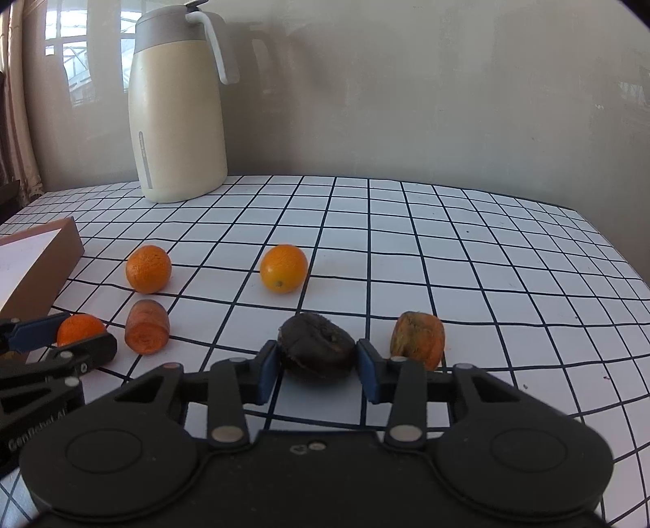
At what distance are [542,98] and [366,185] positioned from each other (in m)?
0.339

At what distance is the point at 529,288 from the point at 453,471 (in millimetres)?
242

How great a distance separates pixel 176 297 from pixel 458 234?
27.5cm

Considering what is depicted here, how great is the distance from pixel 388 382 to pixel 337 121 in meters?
0.414

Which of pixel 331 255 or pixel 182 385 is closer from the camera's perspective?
pixel 182 385

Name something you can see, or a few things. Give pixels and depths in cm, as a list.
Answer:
- dark shrivelled fruit (317,351): 12.8 cm
- carrot chunk (147,331): 16.1 cm

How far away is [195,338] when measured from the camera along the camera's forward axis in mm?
184

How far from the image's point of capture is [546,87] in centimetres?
30.5

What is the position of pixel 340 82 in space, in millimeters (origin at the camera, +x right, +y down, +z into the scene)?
(31, -282, 375)

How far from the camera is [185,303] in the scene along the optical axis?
0.212 metres

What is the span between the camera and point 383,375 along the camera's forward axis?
0.097m

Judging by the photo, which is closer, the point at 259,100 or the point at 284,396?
the point at 284,396

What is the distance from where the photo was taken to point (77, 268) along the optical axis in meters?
0.250

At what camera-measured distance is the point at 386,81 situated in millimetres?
363

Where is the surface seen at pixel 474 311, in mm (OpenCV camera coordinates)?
(114, 26, 202)

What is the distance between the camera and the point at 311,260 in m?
0.255

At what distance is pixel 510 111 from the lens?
1.141 ft

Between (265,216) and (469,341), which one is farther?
(265,216)
